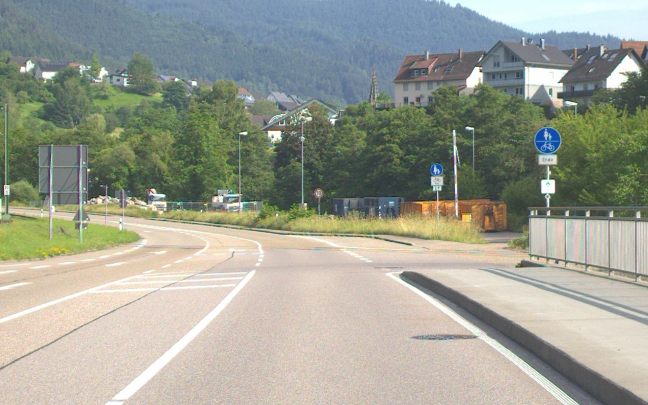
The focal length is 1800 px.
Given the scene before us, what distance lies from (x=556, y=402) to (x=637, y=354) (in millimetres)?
2324

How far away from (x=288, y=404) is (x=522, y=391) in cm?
207

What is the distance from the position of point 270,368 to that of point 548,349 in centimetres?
313

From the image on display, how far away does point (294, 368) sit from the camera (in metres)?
16.5

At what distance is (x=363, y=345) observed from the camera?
19.2 meters

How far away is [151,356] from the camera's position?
58.6 feet

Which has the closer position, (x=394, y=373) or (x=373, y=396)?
(x=373, y=396)

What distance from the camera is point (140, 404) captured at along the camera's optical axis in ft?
44.3

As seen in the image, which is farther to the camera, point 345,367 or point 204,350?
point 204,350

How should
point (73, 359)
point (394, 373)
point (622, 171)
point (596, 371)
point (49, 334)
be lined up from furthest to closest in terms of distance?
point (622, 171) → point (49, 334) → point (73, 359) → point (394, 373) → point (596, 371)

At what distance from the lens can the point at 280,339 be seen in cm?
2010

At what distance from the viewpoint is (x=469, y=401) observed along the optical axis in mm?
13809

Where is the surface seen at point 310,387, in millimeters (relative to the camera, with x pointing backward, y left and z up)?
(-14805, 109, -1512)

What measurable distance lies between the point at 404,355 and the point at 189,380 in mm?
3302

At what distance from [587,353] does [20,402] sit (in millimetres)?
5150

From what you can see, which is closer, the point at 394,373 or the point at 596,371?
the point at 596,371

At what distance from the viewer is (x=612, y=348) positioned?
16.3 meters

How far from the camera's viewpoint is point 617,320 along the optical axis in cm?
2024

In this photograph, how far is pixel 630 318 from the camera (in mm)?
20197

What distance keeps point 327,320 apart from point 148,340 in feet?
12.7

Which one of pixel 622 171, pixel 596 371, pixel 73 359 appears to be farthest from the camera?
pixel 622 171

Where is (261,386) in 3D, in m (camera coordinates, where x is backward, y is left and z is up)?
(-14.92, 0.51, -1.52)

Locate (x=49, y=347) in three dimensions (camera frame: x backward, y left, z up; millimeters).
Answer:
(-18946, 2876, -1504)
